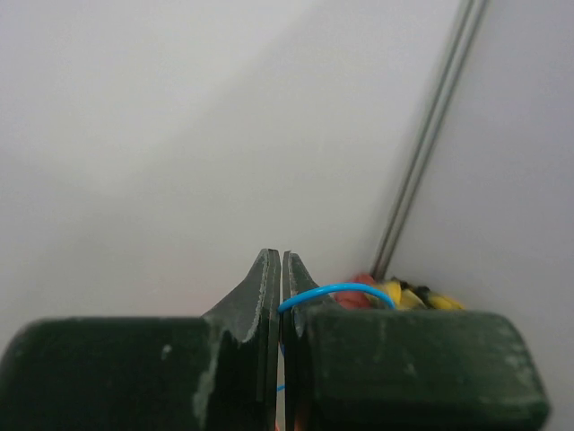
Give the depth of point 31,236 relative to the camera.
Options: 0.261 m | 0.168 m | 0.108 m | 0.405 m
0.405 m
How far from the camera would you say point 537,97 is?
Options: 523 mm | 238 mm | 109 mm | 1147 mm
523 mm
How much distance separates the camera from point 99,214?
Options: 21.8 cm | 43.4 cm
43.4 cm
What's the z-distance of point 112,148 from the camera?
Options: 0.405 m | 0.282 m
0.405 m
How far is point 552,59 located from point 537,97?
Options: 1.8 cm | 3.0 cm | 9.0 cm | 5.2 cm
5.2 cm
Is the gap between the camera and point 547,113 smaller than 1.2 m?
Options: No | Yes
Yes
